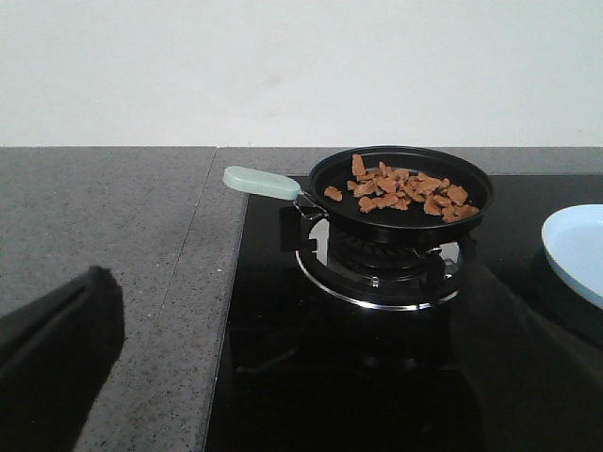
Which object lies further away from the lens, point (445,407) or point (60,138)?
=> point (60,138)
Which has the larger depth value, point (267,77) or point (284,232)?
=> point (267,77)
Which sits closer to the camera, point (242,240) or point (197,188), in this frame?
=> point (242,240)
